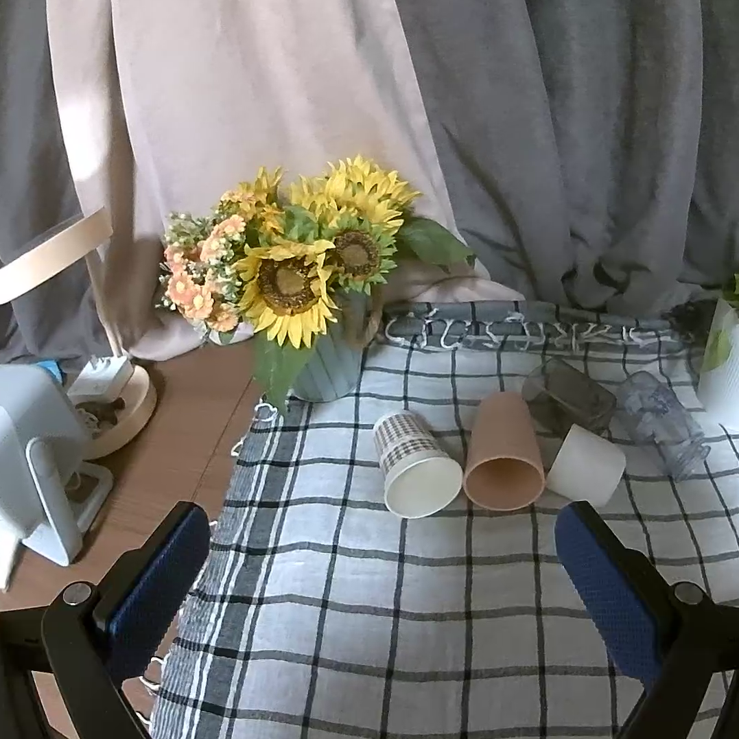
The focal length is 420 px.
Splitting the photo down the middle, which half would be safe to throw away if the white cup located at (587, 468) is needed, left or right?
Left.

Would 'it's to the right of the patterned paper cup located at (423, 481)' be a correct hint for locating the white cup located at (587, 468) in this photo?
Yes.

